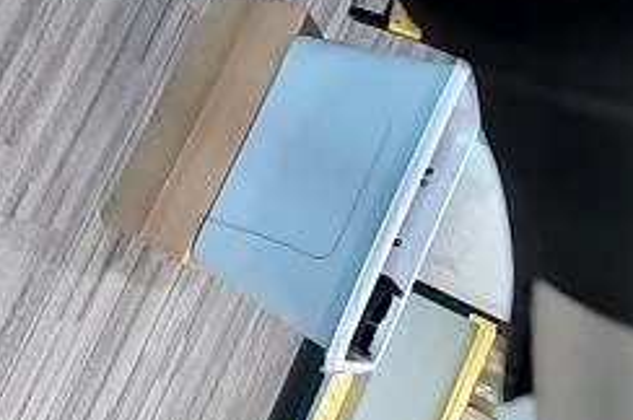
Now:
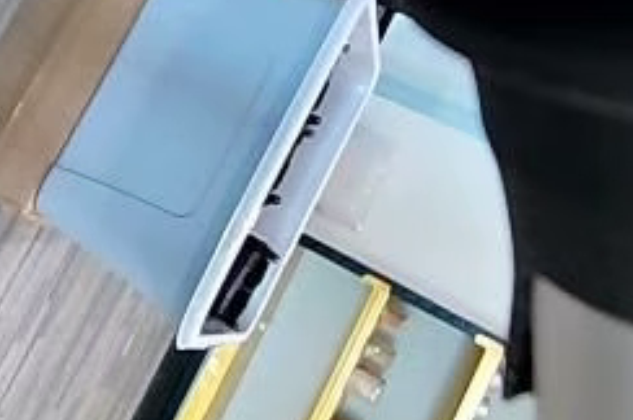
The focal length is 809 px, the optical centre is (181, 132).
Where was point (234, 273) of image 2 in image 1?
[368, 307]
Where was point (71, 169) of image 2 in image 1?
[221, 221]
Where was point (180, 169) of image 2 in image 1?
[318, 217]
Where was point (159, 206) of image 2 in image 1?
[303, 248]
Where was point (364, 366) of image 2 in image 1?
[475, 405]
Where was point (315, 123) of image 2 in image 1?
[429, 173]
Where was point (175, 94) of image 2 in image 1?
[308, 154]
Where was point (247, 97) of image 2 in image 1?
[372, 154]
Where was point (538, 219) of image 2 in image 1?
on the gripper
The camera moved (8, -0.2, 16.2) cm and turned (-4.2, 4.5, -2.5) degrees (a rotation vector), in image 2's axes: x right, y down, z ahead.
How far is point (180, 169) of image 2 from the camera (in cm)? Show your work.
In image 1: (318, 217)
Lens distortion: small
Corrected for the turn = (318, 217) rotated by (4.2, -4.5, 2.5) degrees = (250, 161)
Parallax in x = 250 − 180 = 70 px
Pixels from centre = 250 − 181 = 69 px
Depth = (focal length × move right − pixels from centre × move ahead) / parallax = (809 × 8 − 69 × 16.2) / 70 = (6472 − 1117.8) / 70 = 5354.2 / 70 = 76.5 cm
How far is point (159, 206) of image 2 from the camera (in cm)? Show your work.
In image 1: (303, 248)
Lens distortion: small
Corrected for the turn = (303, 248) rotated by (4.2, -4.5, 2.5) degrees = (234, 191)
Parallax in x = 234 − 159 = 75 px
Pixels from centre = 234 − 181 = 53 px
Depth = (focal length × move right − pixels from centre × move ahead) / parallax = (809 × 8 − 53 × 16.2) / 75 = (6472 − 858.6) / 75 = 5613.4 / 75 = 74.8 cm
